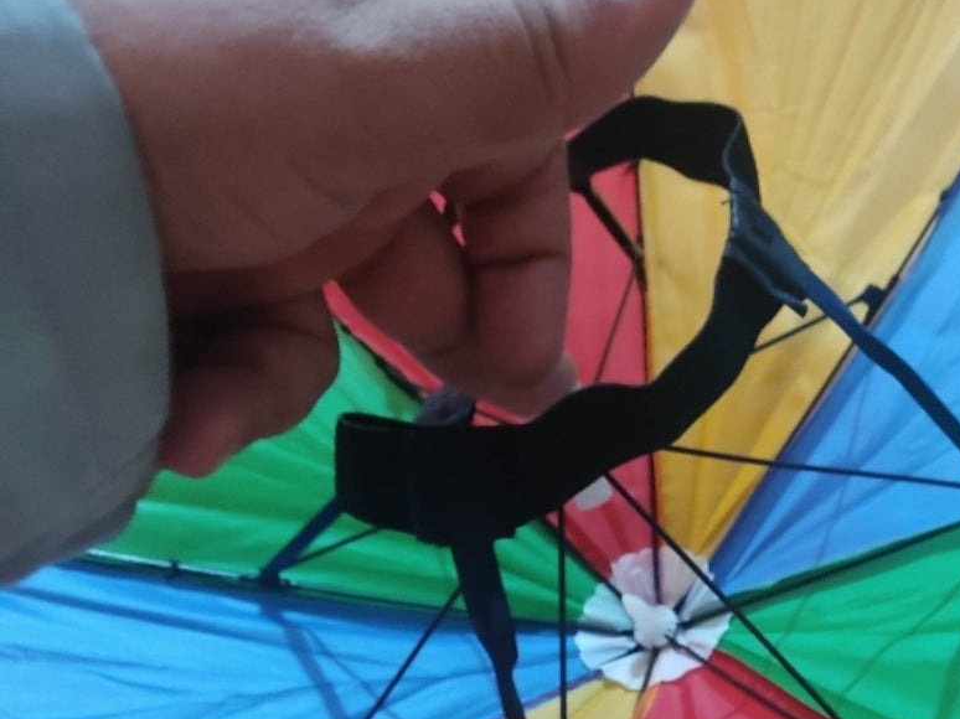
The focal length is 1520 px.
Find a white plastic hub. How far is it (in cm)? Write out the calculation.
Position in the image: (649, 621)
Edges: (582, 662), (707, 586)
Span in pixels = √((707 - 582)² + (662 - 586)²) = 146 px
Physical span ≈ 4.4 cm
Distance from the camera = focal length × physical span / span in pixels = 1520 × 4.4 / 146 = 45.8 cm
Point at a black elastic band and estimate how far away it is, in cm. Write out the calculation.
Position in the image: (603, 419)
Edges: (466, 604), (760, 201)
Span in pixels = √((760 - 466)² + (604 - 201)²) = 499 px
Physical span ≈ 9.6 cm
Distance from the camera = focal length × physical span / span in pixels = 1520 × 9.6 / 499 = 29.2 cm
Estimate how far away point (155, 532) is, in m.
0.426
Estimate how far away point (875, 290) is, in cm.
42.5
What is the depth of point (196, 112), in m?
0.241
